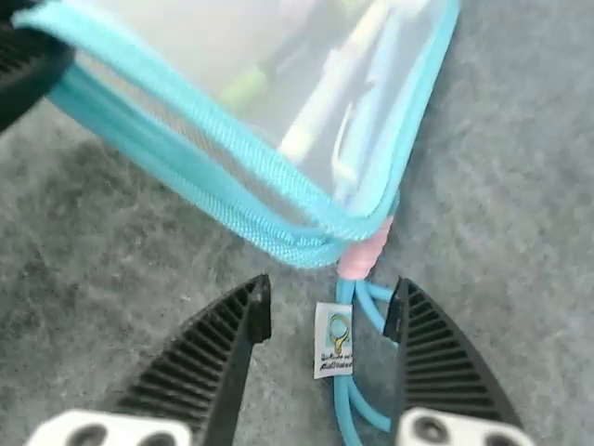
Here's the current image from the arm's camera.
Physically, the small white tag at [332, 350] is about 1.2 inches in length.
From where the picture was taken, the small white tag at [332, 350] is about 7.2 inches away.
